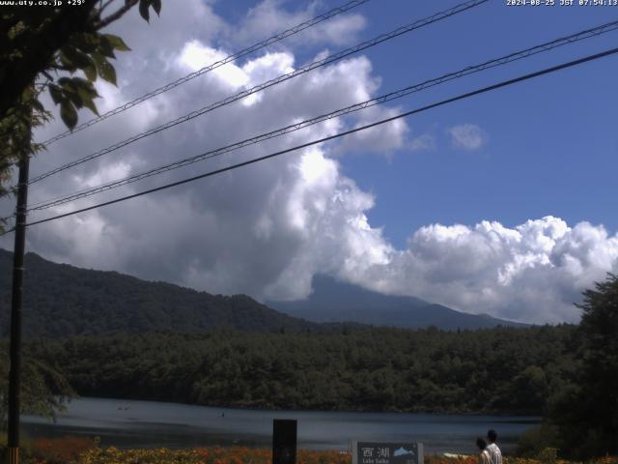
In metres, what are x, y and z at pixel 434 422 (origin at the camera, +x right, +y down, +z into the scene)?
(10.01, 15.27, 65.75)

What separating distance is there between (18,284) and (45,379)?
683cm

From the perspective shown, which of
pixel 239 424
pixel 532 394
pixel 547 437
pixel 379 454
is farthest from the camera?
pixel 532 394

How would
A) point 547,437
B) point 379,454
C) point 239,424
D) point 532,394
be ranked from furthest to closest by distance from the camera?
1. point 532,394
2. point 239,424
3. point 547,437
4. point 379,454

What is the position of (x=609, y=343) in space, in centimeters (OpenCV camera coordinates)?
(1092, 405, 2981)

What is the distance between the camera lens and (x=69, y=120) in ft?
11.8

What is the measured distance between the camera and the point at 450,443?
40.6 metres

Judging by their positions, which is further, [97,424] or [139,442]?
[97,424]

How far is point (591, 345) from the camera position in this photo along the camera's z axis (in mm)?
30375

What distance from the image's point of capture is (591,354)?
99.6ft

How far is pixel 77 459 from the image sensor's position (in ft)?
64.5

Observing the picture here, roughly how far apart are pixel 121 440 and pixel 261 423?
23.2 meters

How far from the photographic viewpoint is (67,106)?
11.9 feet

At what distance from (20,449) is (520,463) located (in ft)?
38.8

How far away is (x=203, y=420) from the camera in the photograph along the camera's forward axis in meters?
60.5

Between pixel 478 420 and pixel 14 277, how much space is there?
63.1 m

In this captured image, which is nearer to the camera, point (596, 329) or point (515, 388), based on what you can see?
point (596, 329)

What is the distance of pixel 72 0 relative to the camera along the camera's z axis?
3.43m

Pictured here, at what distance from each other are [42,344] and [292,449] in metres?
58.7

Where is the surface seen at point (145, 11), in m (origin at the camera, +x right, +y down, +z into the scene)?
(-0.73, -0.98, 3.66)

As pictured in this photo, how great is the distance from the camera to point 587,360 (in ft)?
99.2

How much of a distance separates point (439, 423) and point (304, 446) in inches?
1306
